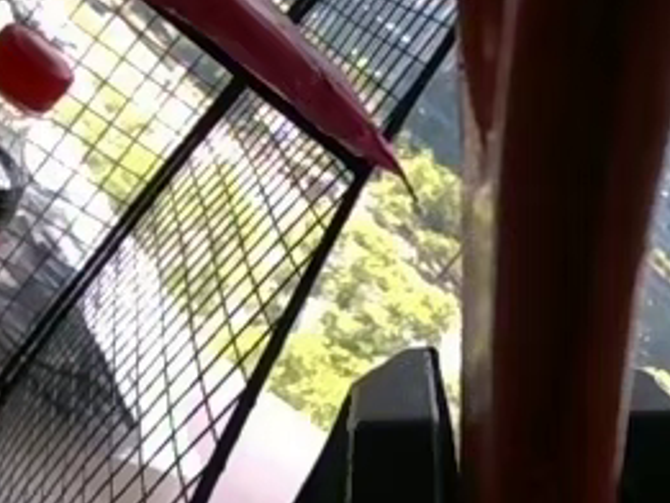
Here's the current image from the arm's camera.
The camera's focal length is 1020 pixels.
Prompt: What's the distance to the surface at column 589, row 268 from the camera position (cm)? Roughly is fine.
Response: roughly 5 centimeters

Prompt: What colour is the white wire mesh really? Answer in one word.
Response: Black

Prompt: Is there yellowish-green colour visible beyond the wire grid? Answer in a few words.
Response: Yes, there is.

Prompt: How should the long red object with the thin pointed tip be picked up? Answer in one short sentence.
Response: Grip it gently around its thicker body, not by the thin tip.

Prompt: Please determine whether the surface at column 96, row 283 is closer to the camera than the surface at column 16, row 109. Answer yes or no.
Response: no

Prompt: Is the spot at column 589, row 183 or is the surface at column 8, row 340 the farther one from the camera?
Response: the surface at column 8, row 340

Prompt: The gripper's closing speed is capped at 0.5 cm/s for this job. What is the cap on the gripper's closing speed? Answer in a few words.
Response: 0.5 cm/s

